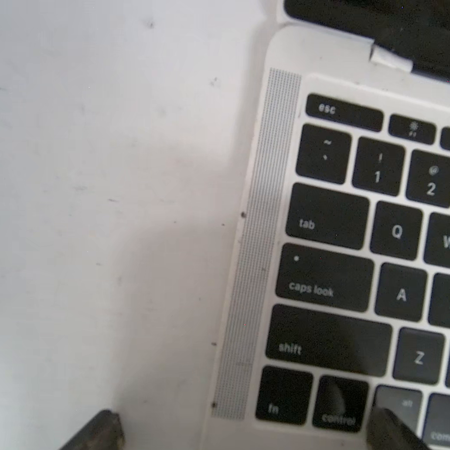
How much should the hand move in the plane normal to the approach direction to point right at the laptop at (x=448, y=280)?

6.2 centimetres right, then 4.1 centimetres up

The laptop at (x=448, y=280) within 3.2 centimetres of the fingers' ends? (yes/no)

no

